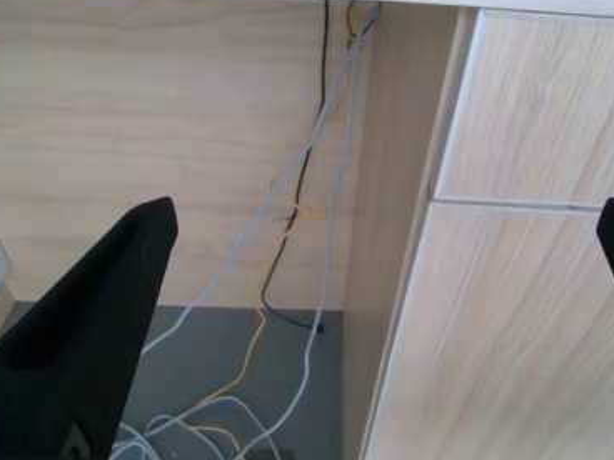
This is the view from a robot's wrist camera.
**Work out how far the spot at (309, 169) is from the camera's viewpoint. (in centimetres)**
100.5

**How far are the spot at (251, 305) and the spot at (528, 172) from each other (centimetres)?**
102.2

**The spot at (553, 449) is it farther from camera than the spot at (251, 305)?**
No

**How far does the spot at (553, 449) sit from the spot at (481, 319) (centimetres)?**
28.8

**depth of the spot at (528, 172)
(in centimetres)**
36.1

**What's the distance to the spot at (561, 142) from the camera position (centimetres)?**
34.3

